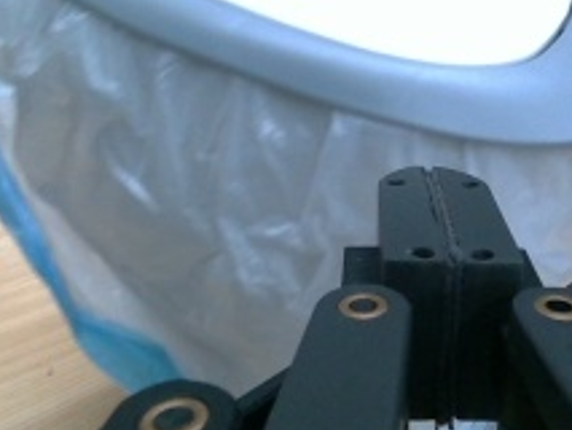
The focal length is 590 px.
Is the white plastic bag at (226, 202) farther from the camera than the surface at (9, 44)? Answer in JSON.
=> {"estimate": false}
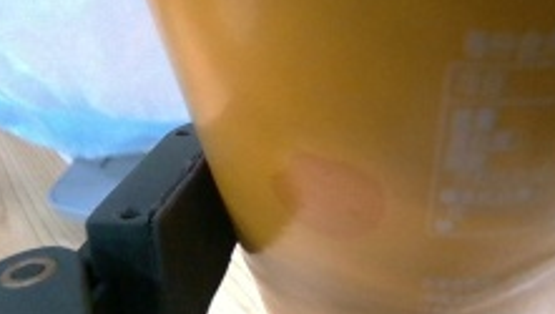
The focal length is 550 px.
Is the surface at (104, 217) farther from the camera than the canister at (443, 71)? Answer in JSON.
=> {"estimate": true}
